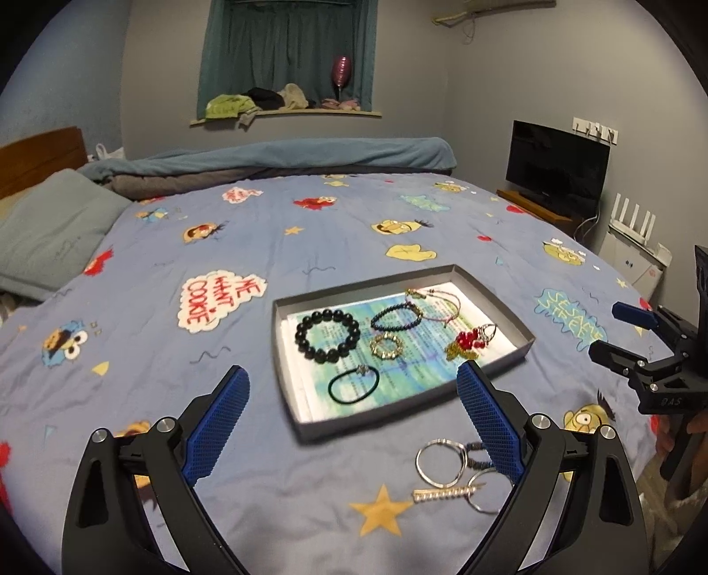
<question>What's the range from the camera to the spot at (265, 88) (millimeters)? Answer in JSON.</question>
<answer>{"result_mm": 2005}</answer>
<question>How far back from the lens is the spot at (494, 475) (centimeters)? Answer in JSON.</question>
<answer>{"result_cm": 18.7}</answer>
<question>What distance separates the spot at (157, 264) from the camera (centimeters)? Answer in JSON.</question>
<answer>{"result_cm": 47.0}</answer>
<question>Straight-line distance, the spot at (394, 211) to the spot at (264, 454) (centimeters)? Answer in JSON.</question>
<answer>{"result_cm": 68.0}</answer>
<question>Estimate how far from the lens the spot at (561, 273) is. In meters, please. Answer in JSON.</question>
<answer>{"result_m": 0.488}</answer>
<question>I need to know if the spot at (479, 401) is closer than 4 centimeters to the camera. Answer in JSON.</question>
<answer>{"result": false}</answer>
